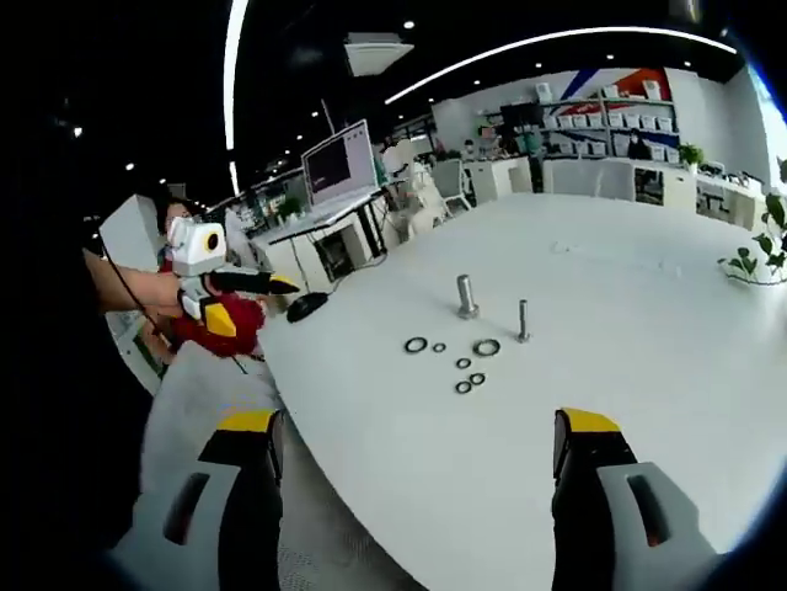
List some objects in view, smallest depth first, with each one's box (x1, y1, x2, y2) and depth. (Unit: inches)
- metal bolt: [457, 275, 480, 319], 15.3 in
- computer monitor: [303, 119, 379, 207], 32.7 in
- white chair: [544, 160, 600, 196], 32.9 in

